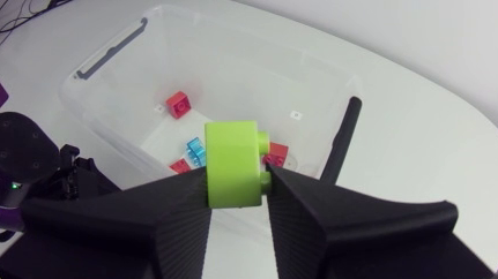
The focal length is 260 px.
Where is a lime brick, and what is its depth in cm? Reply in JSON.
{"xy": [235, 161], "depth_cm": 9.6}
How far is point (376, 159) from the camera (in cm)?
38.6
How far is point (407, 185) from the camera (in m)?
0.355
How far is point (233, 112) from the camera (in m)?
0.386
